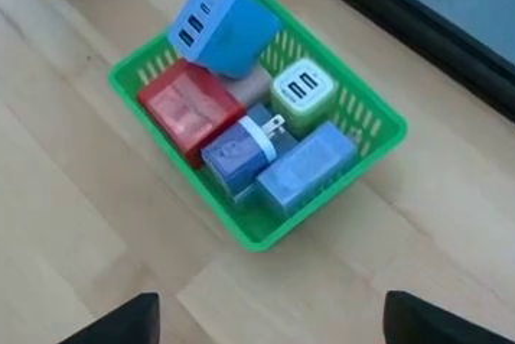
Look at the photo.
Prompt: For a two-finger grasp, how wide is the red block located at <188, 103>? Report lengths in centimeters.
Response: 4.4 centimeters

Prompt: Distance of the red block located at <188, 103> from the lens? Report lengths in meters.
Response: 0.278 meters

